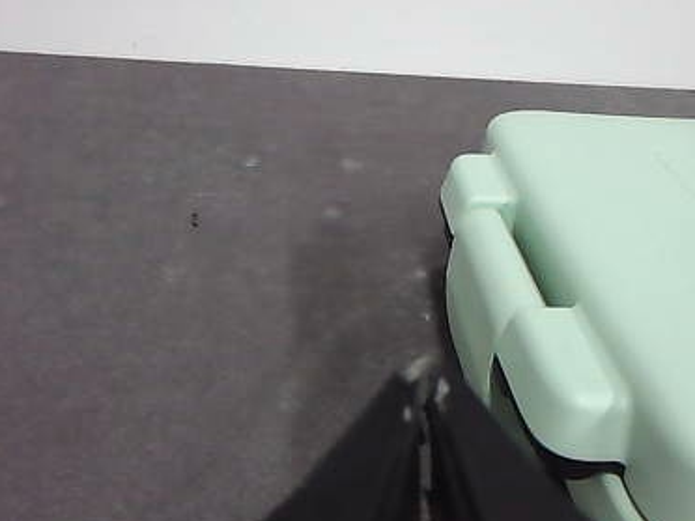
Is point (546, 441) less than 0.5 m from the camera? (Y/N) Y
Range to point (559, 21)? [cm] Approximately 71.3 cm.
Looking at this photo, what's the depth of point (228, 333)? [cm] The camera is 38.3 cm from point (228, 333).
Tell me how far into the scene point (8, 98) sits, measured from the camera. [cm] 60.0 cm or so.
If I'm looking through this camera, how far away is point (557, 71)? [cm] About 73.6 cm from the camera.
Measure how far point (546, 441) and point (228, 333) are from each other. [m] The distance is about 0.176 m.
